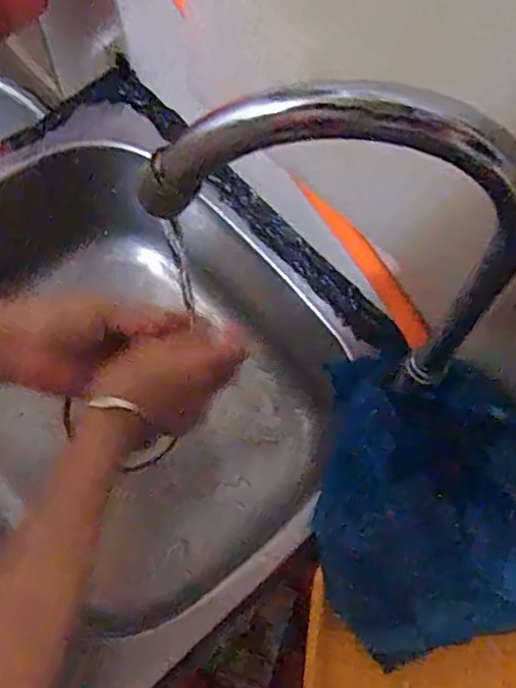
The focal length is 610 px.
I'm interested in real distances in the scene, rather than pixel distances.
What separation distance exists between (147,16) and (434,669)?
0.504m

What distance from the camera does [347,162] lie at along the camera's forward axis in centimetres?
36.4

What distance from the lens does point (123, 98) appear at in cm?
58.8

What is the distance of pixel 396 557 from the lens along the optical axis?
415 mm

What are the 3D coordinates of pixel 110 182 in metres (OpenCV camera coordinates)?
(-0.142, -0.150, 0.605)

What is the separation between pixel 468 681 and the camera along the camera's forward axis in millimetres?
392

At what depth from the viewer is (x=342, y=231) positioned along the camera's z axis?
0.436 m

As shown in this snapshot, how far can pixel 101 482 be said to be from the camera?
57.3cm

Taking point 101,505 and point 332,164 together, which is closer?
point 332,164

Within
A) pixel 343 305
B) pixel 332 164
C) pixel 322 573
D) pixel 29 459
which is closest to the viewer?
pixel 332 164

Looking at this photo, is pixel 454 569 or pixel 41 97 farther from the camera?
pixel 41 97

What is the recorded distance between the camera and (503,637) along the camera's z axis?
39.7cm

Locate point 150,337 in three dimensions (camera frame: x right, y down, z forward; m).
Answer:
(-0.078, -0.002, 0.441)

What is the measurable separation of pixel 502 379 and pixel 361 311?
0.154 m

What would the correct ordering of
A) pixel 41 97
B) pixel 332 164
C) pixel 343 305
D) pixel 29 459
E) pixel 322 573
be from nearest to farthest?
pixel 332 164, pixel 322 573, pixel 343 305, pixel 29 459, pixel 41 97

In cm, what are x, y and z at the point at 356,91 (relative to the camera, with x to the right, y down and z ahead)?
(3.2, -8.1, 21.1)

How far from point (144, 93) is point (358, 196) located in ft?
0.951

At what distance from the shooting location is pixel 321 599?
1.355ft

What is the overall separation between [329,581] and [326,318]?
211 mm

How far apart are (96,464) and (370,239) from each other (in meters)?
0.339

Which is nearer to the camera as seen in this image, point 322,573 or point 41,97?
point 322,573

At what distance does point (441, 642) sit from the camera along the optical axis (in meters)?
0.397

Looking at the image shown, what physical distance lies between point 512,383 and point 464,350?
3.5 cm
